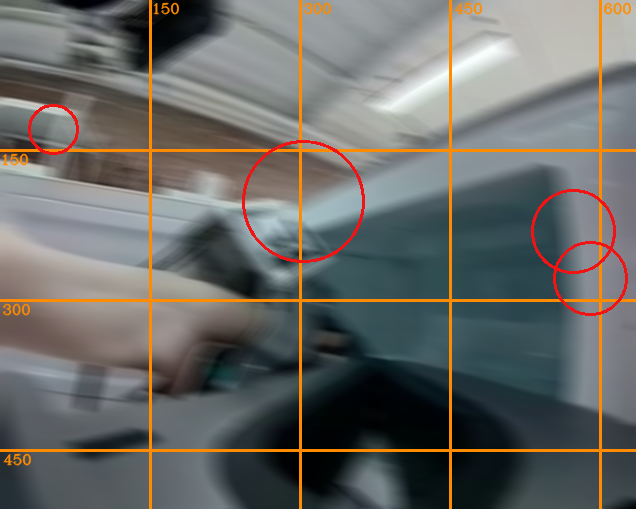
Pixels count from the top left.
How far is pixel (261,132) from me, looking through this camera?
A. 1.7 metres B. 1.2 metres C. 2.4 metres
C

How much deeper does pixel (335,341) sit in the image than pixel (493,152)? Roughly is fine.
0.1 metres.

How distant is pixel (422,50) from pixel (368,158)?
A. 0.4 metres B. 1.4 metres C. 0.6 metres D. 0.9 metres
B

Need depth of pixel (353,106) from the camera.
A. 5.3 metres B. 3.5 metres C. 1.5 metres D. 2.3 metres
D

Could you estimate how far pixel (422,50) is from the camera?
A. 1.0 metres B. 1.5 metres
B

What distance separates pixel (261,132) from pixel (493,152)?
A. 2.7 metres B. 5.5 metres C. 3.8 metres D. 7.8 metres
A

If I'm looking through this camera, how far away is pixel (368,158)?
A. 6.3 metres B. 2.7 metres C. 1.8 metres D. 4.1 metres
B

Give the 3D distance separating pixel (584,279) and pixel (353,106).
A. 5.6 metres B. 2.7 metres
B

